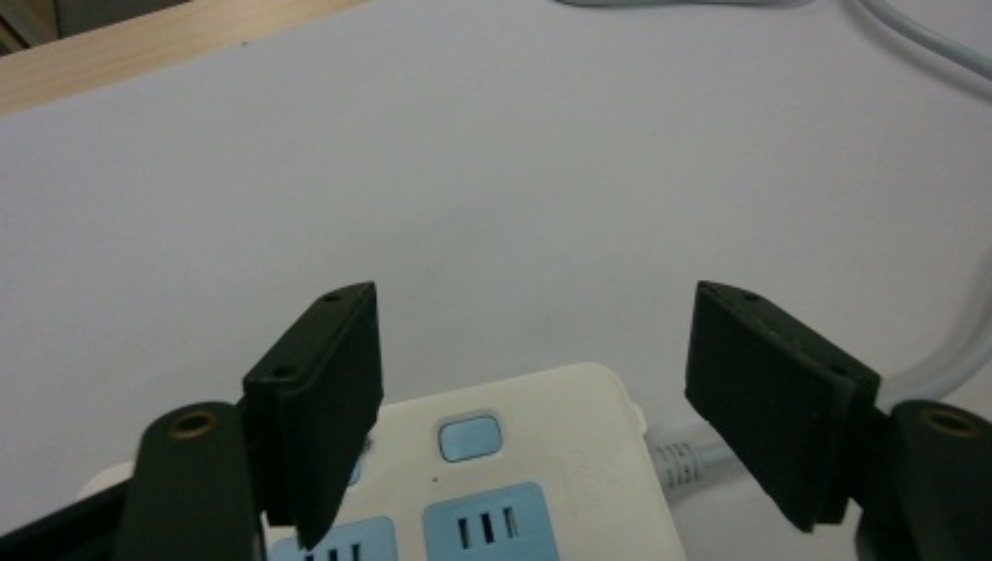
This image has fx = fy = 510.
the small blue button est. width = 0.01 m.
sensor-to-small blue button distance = 0.15 m.
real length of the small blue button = 0.02 m.
